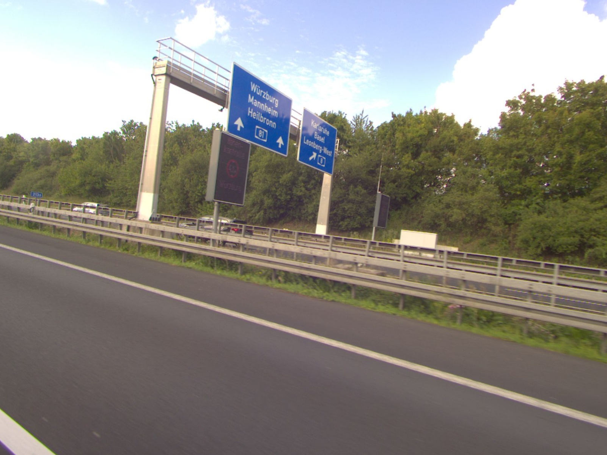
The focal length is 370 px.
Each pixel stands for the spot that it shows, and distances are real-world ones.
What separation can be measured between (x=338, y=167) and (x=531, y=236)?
15.7 metres

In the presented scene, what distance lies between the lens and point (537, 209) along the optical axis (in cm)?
2738

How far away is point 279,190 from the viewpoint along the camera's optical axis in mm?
35675

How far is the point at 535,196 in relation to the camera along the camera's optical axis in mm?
27933

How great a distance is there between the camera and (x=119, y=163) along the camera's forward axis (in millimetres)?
50172

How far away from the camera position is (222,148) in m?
13.7

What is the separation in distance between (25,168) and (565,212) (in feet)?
283

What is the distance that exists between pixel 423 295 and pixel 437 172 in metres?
25.8

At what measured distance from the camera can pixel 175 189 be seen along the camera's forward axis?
4240 cm

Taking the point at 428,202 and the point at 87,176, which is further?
the point at 87,176

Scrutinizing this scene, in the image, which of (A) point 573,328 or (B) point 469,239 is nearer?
(A) point 573,328

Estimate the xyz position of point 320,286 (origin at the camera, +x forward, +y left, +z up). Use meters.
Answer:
(10.51, -0.48, -1.61)

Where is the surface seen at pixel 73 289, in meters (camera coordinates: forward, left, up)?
(6.67, 4.11, -1.08)

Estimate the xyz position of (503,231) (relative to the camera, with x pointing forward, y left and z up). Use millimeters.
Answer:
(27387, -14717, -254)

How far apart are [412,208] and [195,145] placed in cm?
2993

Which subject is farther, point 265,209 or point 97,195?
point 97,195

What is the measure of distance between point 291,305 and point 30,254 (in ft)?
25.4

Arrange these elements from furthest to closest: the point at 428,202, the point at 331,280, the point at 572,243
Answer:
the point at 428,202 > the point at 572,243 > the point at 331,280

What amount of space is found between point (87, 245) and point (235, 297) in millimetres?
10386

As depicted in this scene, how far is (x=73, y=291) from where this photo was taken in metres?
6.61

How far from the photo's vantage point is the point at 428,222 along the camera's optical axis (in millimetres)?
30547

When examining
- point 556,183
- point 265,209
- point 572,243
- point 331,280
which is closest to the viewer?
point 331,280

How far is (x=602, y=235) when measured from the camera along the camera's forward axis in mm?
23846
